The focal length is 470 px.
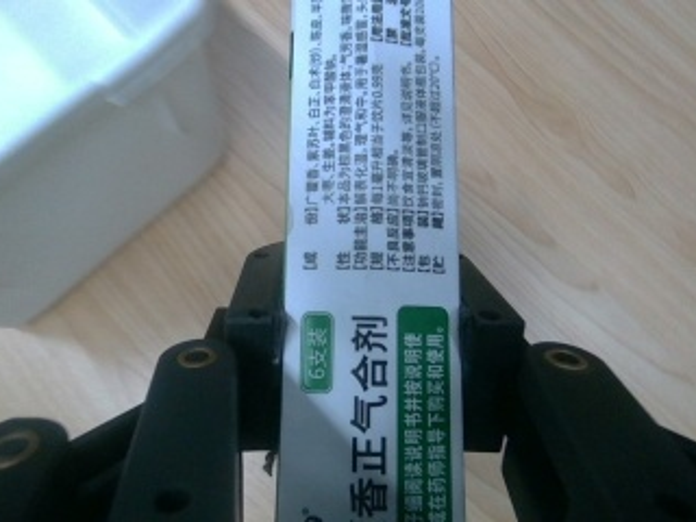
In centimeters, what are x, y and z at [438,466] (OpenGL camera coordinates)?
(1.4, -3.2, -7.5)

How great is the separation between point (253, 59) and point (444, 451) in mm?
269

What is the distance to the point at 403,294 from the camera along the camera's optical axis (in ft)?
0.268

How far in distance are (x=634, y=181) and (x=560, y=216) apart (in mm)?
51

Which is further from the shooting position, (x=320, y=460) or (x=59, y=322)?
(x=59, y=322)

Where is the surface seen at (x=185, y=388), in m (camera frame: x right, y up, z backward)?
(-0.023, -0.018, -0.064)

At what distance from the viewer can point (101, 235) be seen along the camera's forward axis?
219mm

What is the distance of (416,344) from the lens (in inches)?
3.14

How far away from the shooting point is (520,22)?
30.9 centimetres

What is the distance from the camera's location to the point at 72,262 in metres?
0.215

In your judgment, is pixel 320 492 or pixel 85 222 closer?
pixel 320 492

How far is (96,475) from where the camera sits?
6.1cm

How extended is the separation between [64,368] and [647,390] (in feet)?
1.016

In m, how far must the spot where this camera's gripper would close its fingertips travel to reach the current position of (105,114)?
0.107

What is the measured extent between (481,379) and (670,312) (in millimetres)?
250

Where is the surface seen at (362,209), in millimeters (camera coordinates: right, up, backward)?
(2, 9, -84)

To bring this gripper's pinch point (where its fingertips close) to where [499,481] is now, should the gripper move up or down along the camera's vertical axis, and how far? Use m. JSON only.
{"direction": "down", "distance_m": 0.104}

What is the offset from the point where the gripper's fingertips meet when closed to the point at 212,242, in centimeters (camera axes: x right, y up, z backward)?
(-7.4, 1.9, -14.5)

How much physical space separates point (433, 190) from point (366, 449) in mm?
46

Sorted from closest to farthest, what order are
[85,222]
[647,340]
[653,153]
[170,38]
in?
[170,38] < [85,222] < [647,340] < [653,153]

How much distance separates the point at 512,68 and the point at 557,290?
0.456ft

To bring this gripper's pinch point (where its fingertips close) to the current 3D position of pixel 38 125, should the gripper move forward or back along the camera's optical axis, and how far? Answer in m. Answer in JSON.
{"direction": "forward", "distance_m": 0.019}

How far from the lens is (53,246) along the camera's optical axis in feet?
0.628

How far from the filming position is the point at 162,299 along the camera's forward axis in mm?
248

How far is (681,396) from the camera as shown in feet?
0.876

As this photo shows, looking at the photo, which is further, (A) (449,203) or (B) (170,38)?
(B) (170,38)

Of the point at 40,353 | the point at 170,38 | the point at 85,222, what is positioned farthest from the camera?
the point at 40,353
